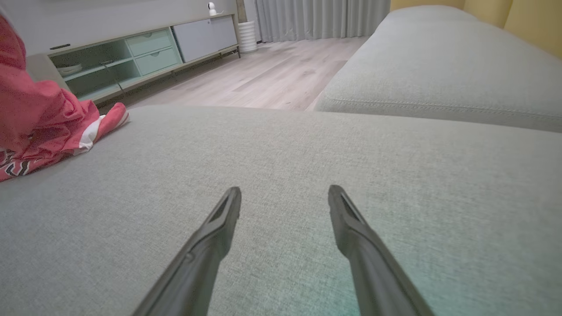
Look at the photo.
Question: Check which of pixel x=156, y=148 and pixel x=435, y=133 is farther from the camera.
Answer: pixel x=156, y=148

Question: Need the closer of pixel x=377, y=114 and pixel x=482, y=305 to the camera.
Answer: pixel x=482, y=305

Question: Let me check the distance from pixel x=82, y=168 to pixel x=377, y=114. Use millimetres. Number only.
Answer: 492

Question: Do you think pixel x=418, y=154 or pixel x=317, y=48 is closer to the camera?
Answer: pixel x=418, y=154

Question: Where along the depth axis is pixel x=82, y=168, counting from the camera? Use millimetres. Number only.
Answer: 269

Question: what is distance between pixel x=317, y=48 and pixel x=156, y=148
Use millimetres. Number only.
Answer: 2889

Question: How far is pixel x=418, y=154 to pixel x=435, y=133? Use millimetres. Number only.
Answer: 61

